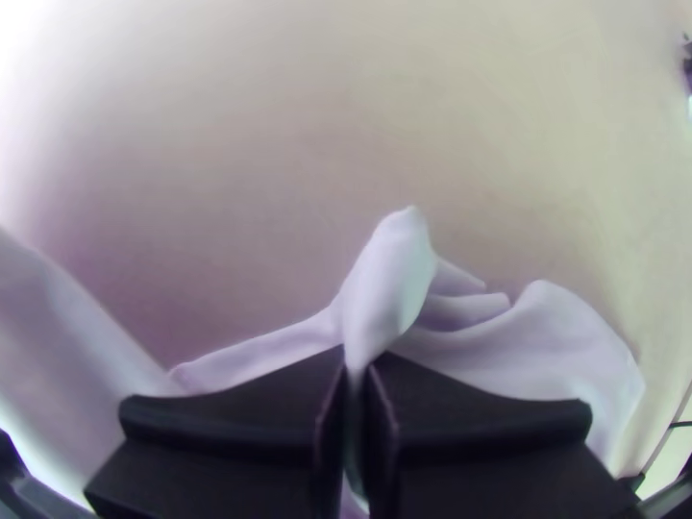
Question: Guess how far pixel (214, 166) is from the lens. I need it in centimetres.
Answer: 13.2

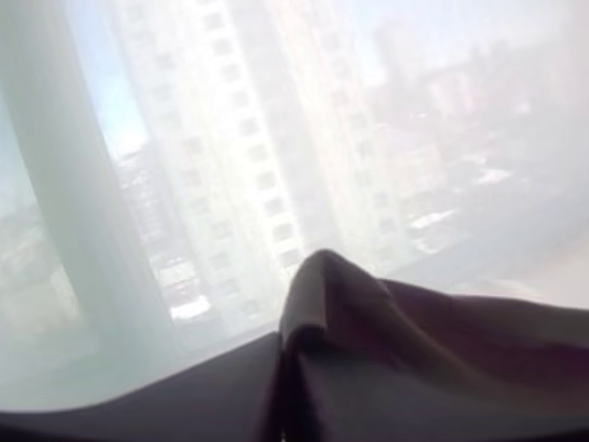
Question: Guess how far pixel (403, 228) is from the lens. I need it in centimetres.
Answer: 86.8

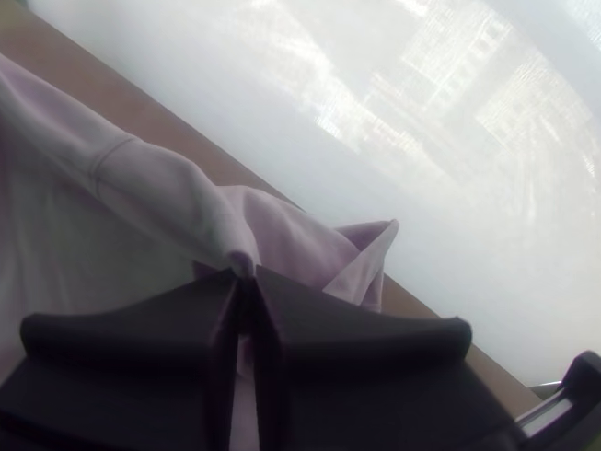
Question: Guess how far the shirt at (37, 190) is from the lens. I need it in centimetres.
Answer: 14.4

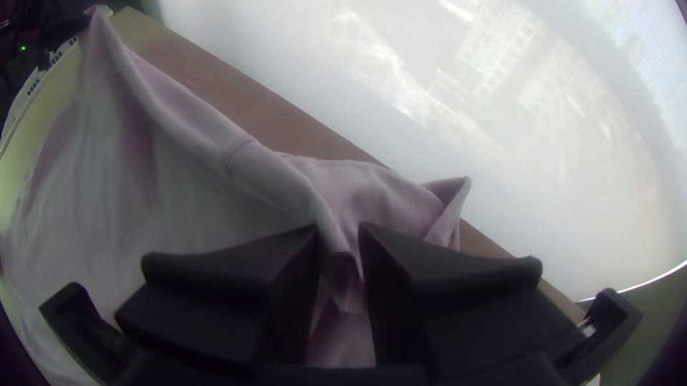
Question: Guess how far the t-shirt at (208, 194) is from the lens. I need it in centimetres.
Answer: 15.7

